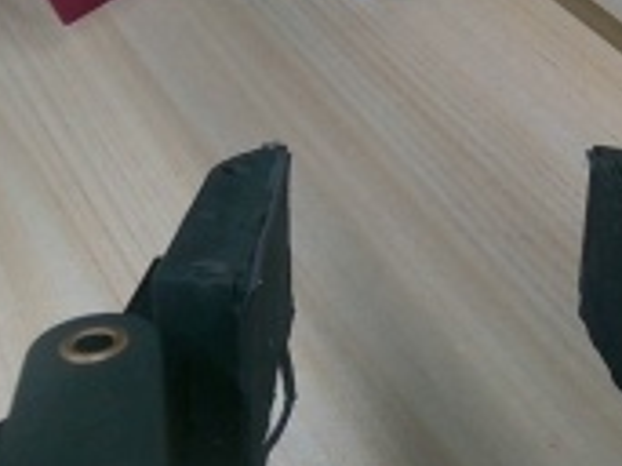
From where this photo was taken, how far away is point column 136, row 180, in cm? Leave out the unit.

17.5

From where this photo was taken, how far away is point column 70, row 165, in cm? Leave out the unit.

18.0

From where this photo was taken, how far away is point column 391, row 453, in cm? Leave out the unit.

13.9

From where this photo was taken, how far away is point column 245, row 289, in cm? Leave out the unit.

7.5

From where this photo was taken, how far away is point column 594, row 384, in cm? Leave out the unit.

13.8

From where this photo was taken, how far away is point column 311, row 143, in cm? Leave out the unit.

17.2

